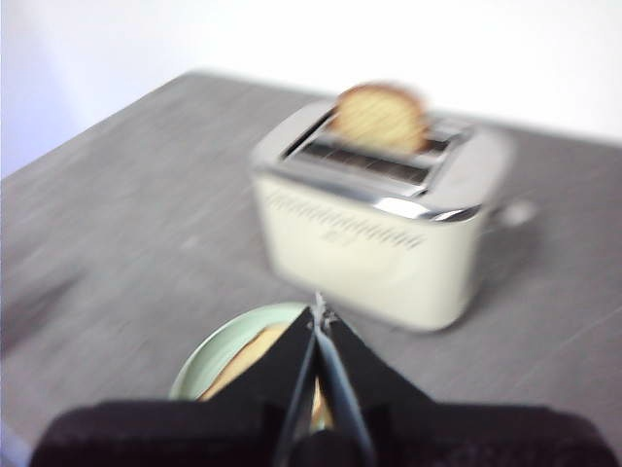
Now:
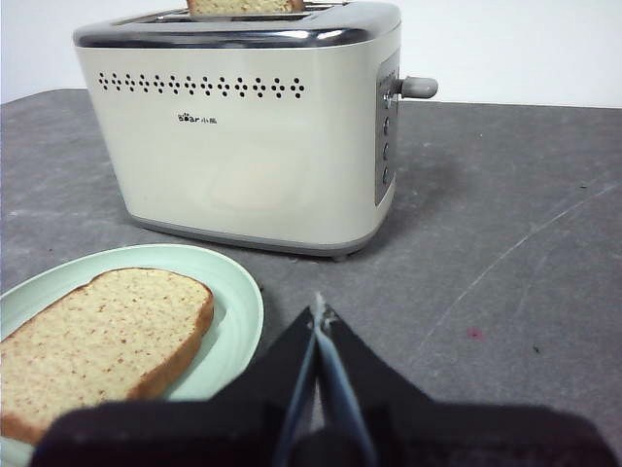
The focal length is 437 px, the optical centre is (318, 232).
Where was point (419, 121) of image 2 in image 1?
[519, 161]
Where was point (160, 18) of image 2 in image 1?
[312, 142]
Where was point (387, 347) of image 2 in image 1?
hidden
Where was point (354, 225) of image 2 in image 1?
[445, 316]
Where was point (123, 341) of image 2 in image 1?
hidden
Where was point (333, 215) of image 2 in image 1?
[430, 311]
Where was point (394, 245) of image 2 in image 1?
[475, 323]
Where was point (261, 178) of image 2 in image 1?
[379, 280]
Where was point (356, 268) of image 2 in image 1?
[443, 342]
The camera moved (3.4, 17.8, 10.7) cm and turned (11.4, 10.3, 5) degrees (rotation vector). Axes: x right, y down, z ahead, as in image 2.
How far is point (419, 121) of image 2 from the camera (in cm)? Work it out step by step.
In image 1: (519, 161)
Lens distortion: small
Without the rotation = (519, 161) rotated by (-11.4, -10.3, -5) degrees = (425, 238)
Parallax in y = 238 - 121 = 117 px
Pixels from centre = 238 - 232 = 6 px
Depth = (focal length · move down - pixels from centre · move ahead) / parallax = (437 · 17.8 - 6 · 10.7) / 117 = (7778.6 - 64.2) / 117 = 7714.4 / 117 = 65.9 cm
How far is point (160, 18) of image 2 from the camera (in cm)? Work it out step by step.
In image 1: (312, 142)
Lens distortion: small
Without the rotation = (312, 142) rotated by (-11.4, -10.3, -5) degrees = (229, 234)
Parallax in y = 234 - 18 = 216 px
Pixels from centre = 234 - 232 = 2 px
Depth = (focal length · move down - pixels from centre · move ahead) / parallax = (437 · 17.8 - 2 · 10.7) / 216 = (7778.6 - 21.4) / 216 = 7757.2 / 216 = 35.9 cm
